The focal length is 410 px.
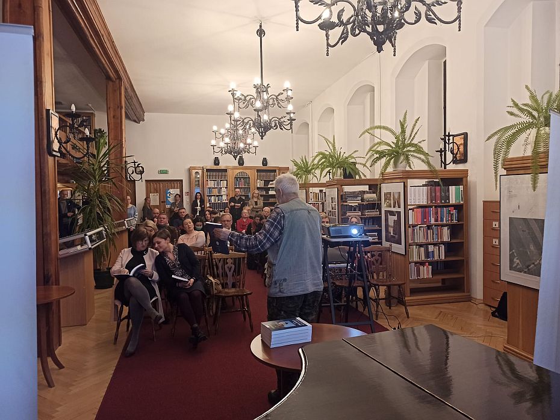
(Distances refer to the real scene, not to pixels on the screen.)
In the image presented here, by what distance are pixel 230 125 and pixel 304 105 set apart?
5319 millimetres

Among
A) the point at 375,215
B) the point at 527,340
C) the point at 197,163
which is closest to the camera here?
the point at 527,340

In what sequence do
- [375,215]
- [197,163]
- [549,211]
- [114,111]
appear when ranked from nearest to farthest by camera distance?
[549,211], [375,215], [114,111], [197,163]

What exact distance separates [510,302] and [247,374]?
2.55m

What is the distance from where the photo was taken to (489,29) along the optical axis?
587cm

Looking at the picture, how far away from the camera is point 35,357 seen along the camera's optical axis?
1473mm

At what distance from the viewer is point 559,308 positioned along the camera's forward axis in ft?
7.48

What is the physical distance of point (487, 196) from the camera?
5.94 metres

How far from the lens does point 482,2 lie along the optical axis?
19.2 ft

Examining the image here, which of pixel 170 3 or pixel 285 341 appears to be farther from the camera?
pixel 170 3

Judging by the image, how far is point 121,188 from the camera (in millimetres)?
8883

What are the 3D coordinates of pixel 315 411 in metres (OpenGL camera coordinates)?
(0.12, -0.65, -1.33)

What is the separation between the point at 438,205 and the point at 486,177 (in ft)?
2.46

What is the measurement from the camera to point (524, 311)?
3.71 metres

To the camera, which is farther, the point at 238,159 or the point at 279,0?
the point at 238,159

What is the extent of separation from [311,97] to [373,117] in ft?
9.41

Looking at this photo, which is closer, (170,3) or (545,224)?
(545,224)

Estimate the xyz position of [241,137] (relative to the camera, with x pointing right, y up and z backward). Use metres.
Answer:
(-0.84, 1.56, -8.92)

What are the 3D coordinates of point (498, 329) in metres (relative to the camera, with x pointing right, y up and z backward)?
(2.56, -1.40, -4.85)

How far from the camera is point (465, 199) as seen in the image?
6.20 m

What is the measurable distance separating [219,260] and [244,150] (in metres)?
4.52

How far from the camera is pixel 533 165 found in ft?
11.8

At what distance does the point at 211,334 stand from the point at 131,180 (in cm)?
955
